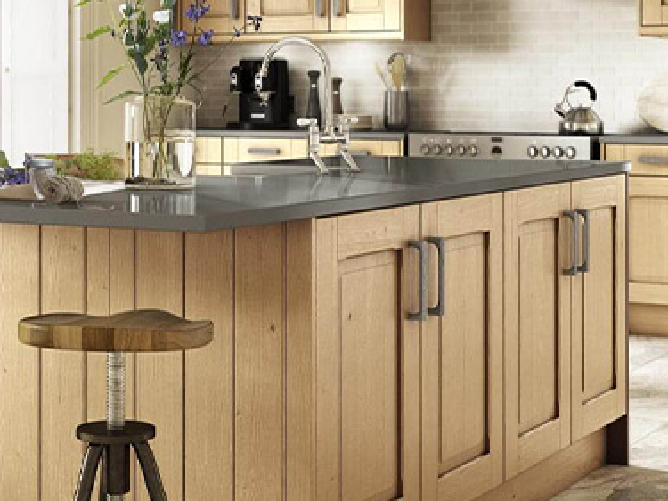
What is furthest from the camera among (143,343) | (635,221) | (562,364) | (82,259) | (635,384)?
(635,221)

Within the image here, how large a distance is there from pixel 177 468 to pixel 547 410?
1.55 m

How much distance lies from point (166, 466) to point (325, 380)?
1.27ft

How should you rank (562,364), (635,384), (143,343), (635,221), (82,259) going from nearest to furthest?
1. (143,343)
2. (82,259)
3. (562,364)
4. (635,384)
5. (635,221)

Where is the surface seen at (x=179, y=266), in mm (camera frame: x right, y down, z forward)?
(-324, 34, 3277)

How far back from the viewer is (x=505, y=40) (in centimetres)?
845

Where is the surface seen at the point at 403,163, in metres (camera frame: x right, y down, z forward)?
(0.21, -0.27, 4.80)

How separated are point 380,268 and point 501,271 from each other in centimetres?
70

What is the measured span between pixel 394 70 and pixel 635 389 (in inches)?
110

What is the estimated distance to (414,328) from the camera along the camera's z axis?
3664 mm

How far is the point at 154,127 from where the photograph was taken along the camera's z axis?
3.83 meters

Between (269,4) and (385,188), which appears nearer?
(385,188)

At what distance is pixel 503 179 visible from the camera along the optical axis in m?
4.12

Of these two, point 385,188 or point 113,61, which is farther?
point 113,61

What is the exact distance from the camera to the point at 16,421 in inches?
136

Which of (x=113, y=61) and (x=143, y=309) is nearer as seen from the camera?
(x=143, y=309)

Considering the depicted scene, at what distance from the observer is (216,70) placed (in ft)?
30.2

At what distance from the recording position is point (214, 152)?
336 inches

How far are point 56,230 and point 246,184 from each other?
0.59 meters

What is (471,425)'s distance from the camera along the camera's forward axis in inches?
159

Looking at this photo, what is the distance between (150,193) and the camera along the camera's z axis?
11.6ft

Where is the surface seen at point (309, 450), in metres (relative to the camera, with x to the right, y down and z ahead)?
(-0.05, 0.40, 3.17)

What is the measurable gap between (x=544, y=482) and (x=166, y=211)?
2.05 m
